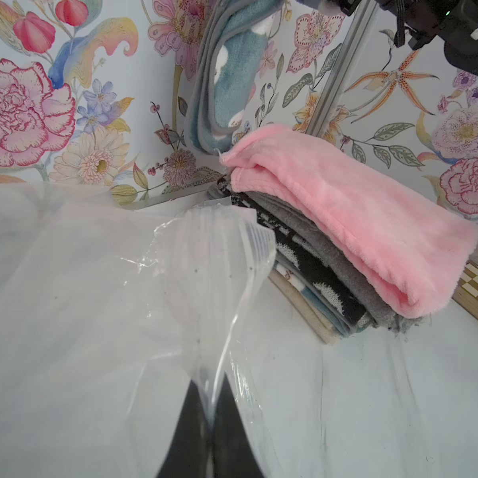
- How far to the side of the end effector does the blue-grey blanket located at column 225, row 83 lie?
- The left-right offset of the blue-grey blanket located at column 225, row 83 with respect to the end effector is 17mm right.
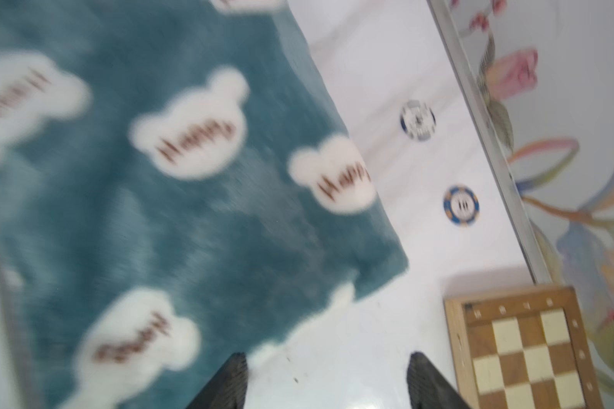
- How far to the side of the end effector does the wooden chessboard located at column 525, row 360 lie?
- The left-right offset of the wooden chessboard located at column 525, row 360 with respect to the end effector is 176mm right.
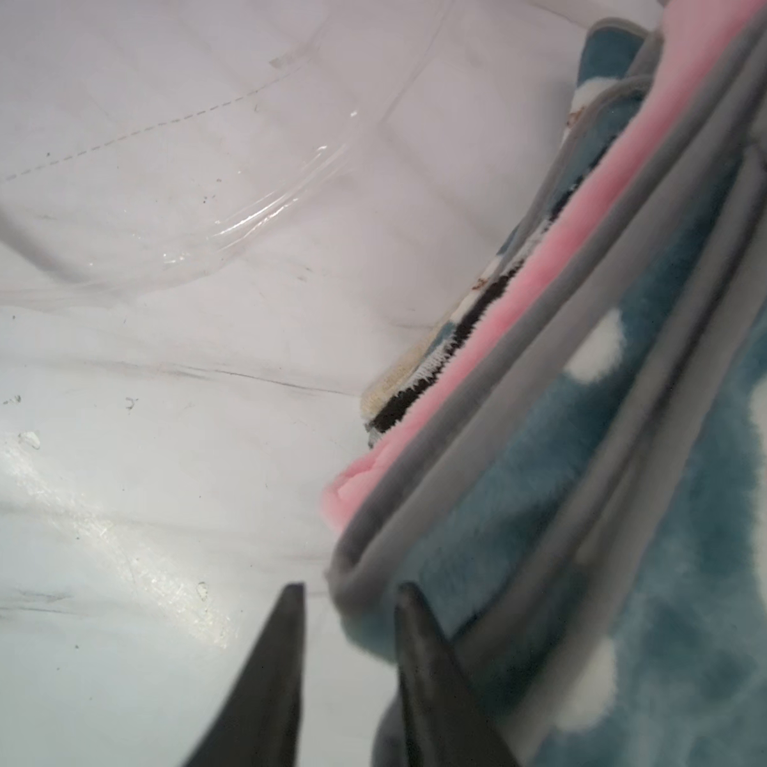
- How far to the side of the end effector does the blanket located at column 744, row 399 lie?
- The left-right offset of the blanket located at column 744, row 399 with respect to the end effector is 95mm right.
